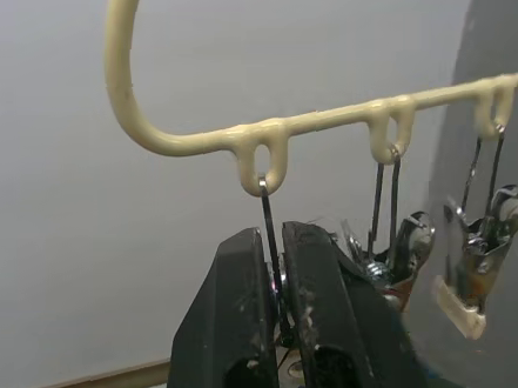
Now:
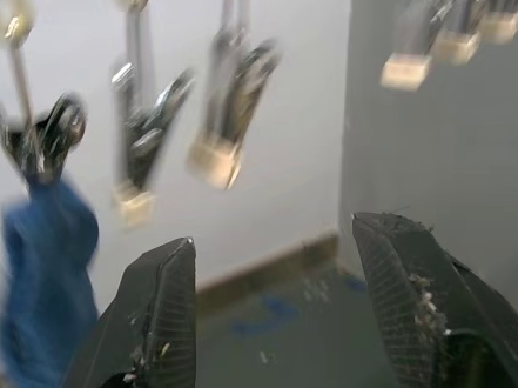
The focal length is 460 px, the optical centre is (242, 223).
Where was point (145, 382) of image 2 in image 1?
on the gripper
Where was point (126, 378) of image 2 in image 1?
on the gripper
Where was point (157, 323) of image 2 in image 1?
on the gripper
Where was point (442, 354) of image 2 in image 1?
on the gripper
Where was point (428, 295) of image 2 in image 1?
on the gripper
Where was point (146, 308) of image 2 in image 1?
on the gripper
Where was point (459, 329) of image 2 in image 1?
on the gripper
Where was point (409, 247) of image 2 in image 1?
on the gripper
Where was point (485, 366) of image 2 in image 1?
on the gripper
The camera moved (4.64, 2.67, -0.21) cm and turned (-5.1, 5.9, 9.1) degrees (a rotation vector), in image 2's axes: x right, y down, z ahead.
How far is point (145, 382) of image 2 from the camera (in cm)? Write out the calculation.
Same point in image 1: it moves with the camera, so can't triangulate
Depth ≈ 6.5 cm
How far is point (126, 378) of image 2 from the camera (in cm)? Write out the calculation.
Same point in image 1: it moves with the camera, so can't triangulate
Depth ≈ 6.4 cm
